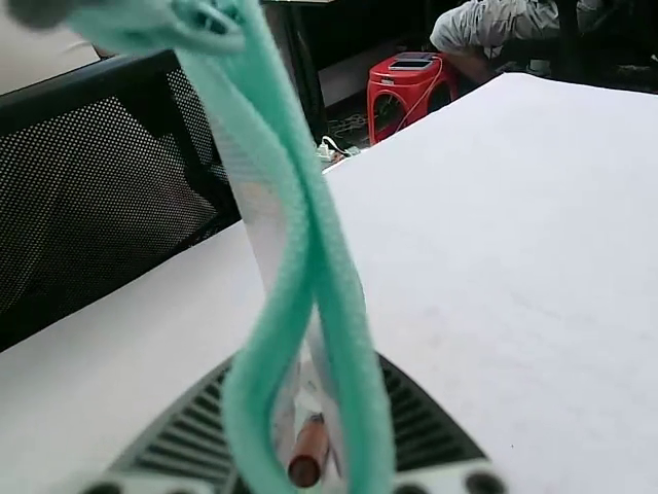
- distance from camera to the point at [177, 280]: 0.44 m
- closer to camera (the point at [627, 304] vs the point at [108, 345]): the point at [627, 304]
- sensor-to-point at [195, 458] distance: 0.08 m
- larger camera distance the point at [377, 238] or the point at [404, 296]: the point at [377, 238]
